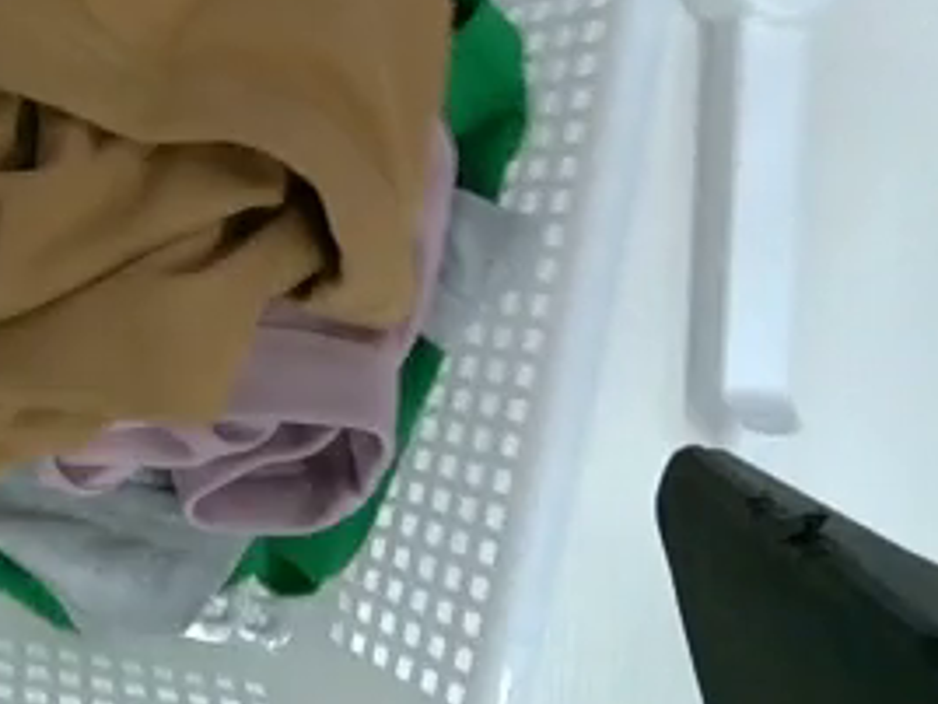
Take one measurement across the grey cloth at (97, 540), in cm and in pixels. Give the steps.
Real size ≈ 6.8 cm
Edges: (1, 476), (202, 610)
Size in pixels = √((202 - 1)² + (610 - 476)²) = 242 px
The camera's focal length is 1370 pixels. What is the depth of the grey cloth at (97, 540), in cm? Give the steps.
Depth = focal length × real size / size in pixels = 1370 × 6.8 / 242 = 38.5 cm
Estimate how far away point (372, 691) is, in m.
0.416
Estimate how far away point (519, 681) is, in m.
0.373
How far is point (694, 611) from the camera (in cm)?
13.8
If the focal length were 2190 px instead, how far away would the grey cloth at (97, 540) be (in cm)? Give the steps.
Depth = focal length × real size / size in pixels = 2190 × 6.8 / 242 = 61.5 cm
